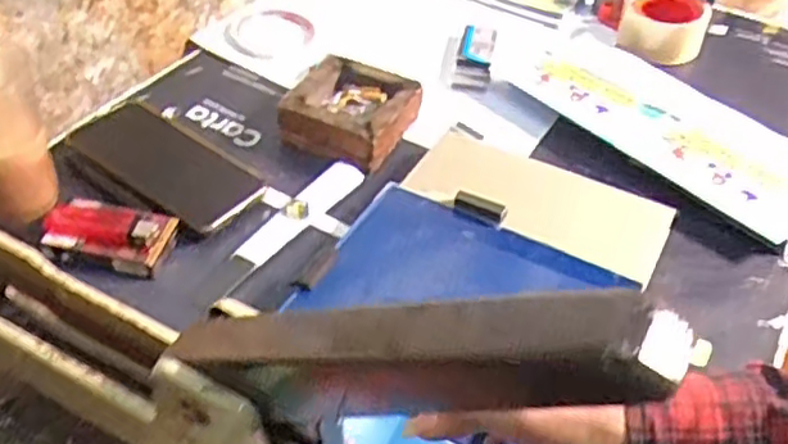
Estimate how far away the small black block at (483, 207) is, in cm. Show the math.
Endpoints: (453, 198), (505, 216)
Actual size ≈ 4.1 cm
Apparent size = √((505 − 453)² + (216 − 198)²) = 55 px
Focal length ≈ 750 px
Depth = focal length × actual size ÷ apparent size = 750 × 4.1 ÷ 55 = 55.9 cm
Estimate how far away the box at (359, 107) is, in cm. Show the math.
Endpoints: (287, 91), (404, 132)
Actual size ≈ 11.0 cm
Apparent size = √((404 − 287)² + (132 − 91)²) = 124 px
Depth = focal length × actual size ÷ apparent size = 750 × 11.0 ÷ 124 = 66.5 cm
